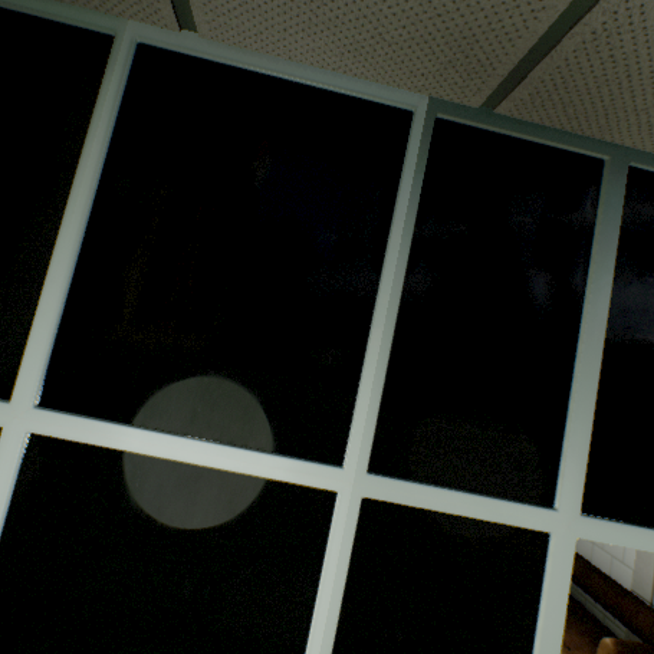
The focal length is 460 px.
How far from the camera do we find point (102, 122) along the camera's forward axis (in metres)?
1.37

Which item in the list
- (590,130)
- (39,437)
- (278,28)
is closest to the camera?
(278,28)

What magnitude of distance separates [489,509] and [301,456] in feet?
1.99

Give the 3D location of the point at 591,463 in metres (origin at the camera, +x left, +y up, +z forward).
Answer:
(-0.86, -0.44, 1.55)

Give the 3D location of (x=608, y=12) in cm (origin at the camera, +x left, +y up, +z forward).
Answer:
(-65, 72, 101)

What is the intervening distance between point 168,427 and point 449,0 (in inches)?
54.7

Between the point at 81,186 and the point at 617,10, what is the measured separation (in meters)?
1.49

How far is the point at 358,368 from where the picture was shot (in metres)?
1.48

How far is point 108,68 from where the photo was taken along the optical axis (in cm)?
138

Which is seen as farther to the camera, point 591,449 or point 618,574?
point 618,574

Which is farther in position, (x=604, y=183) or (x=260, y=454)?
(x=604, y=183)

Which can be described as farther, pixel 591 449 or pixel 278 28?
pixel 591 449

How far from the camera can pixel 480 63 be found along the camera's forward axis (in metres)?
1.27

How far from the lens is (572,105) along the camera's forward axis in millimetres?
1381

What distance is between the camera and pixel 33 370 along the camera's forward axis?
135cm

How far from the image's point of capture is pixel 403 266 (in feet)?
4.81

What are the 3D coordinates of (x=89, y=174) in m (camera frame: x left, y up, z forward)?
(0.73, 0.47, 1.37)

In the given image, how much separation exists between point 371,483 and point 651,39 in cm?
139

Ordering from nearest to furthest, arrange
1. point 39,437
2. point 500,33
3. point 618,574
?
point 500,33, point 39,437, point 618,574

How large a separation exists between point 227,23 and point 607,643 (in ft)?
13.2

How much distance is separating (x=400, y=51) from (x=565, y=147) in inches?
26.8

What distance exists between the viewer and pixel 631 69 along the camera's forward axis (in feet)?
3.86

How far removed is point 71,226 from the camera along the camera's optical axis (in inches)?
53.7
